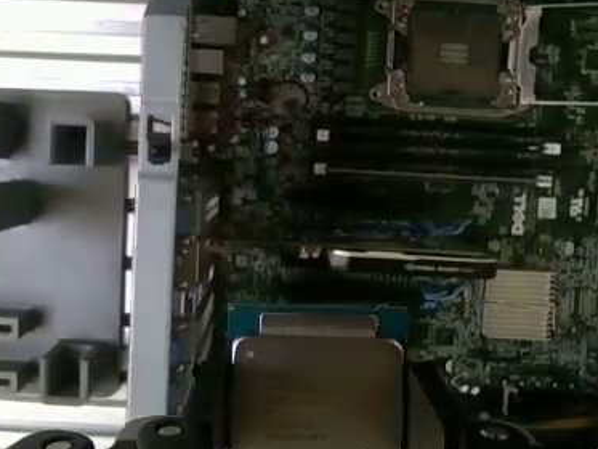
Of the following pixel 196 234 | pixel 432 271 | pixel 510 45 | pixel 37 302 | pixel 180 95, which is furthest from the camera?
pixel 37 302

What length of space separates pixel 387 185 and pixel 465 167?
0.052 metres

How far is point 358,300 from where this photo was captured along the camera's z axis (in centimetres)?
41.8

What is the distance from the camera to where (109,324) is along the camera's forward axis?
1.407 ft

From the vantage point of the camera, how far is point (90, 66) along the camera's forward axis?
0.414 metres

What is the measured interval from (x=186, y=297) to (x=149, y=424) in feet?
0.614

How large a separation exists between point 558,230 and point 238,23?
246 millimetres

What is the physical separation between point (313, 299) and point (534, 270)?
0.144m

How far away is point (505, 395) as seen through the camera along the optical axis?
0.426 metres

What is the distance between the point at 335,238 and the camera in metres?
0.370

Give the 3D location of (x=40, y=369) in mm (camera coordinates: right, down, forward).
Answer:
(-161, 91, 392)

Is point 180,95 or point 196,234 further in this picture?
point 196,234

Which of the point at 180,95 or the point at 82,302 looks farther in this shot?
the point at 82,302

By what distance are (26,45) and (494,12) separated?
308 millimetres

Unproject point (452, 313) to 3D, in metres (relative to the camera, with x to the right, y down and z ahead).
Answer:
(0.100, 0.058, 0.423)

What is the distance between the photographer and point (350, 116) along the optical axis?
15.80 inches

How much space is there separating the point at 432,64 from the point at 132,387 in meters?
0.267

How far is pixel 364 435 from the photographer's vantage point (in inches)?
6.32

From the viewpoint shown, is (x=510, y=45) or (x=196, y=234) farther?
(x=510, y=45)

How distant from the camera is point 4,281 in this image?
42.2 centimetres

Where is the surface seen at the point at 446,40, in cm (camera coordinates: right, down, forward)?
(9.3, -11.7, 40.1)

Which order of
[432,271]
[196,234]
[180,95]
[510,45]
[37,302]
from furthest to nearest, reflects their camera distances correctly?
[37,302], [510,45], [432,271], [196,234], [180,95]

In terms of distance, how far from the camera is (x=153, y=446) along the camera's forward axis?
10.8 cm
